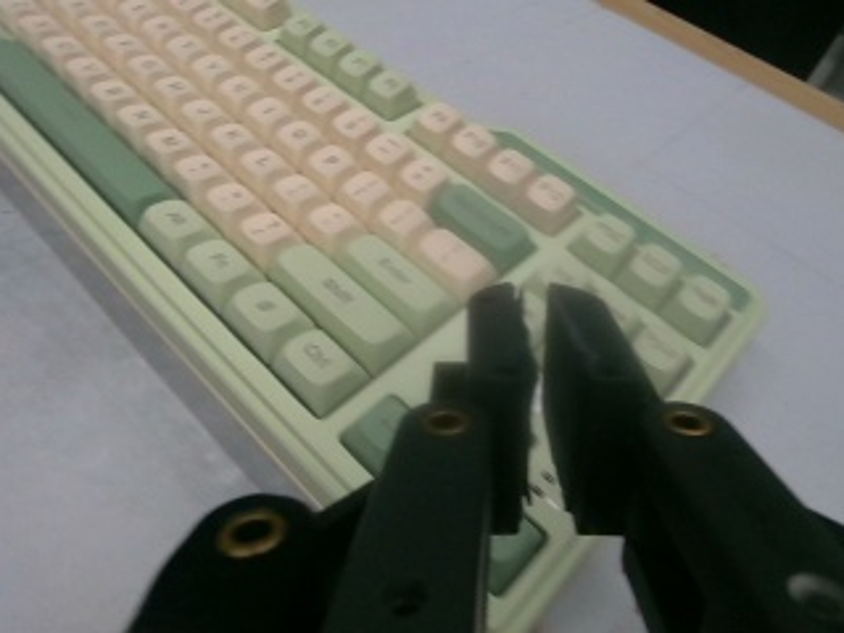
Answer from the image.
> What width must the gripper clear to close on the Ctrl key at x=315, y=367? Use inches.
Roughly 1 in.
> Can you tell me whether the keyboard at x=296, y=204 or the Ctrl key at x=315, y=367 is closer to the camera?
The nearer one is the Ctrl key.
